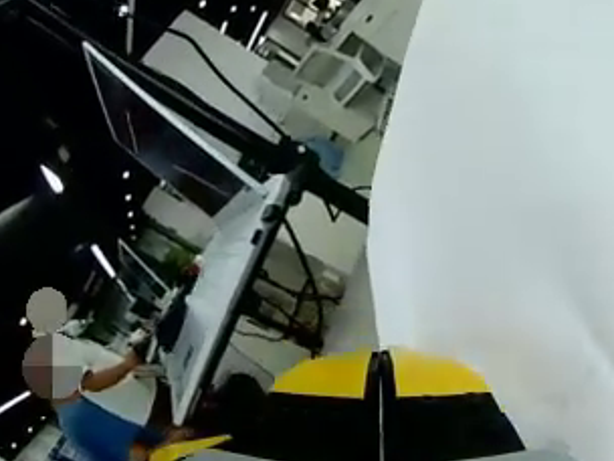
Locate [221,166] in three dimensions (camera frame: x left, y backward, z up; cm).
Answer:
(8.4, -40.3, 5.9)

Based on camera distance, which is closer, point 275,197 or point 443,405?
point 443,405

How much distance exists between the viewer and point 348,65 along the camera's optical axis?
2.868m

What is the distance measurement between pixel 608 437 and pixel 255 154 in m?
0.440

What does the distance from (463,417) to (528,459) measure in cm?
2.0

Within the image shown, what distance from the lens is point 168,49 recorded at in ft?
13.863

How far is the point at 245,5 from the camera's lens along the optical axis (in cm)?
490.5

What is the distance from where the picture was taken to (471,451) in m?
0.071

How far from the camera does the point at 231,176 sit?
41.3cm

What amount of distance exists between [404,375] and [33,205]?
5.592 ft

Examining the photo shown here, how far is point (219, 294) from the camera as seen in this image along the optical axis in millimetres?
448

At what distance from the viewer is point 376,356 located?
0.357 ft

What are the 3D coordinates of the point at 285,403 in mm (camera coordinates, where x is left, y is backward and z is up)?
(6, -91, -39)

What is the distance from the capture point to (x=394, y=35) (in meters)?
2.391

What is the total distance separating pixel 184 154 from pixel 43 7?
32.0 cm

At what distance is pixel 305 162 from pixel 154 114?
0.624ft

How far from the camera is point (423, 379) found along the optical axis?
3.82 inches

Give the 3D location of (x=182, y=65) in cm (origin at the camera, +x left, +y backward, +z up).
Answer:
(138.6, -421.8, 170.9)

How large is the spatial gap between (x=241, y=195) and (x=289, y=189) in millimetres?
67
